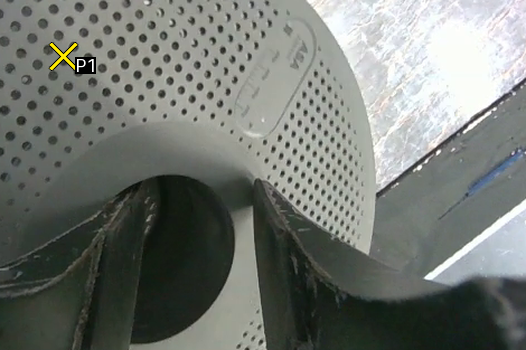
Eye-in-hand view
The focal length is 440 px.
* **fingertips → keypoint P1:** 6.2 centimeters
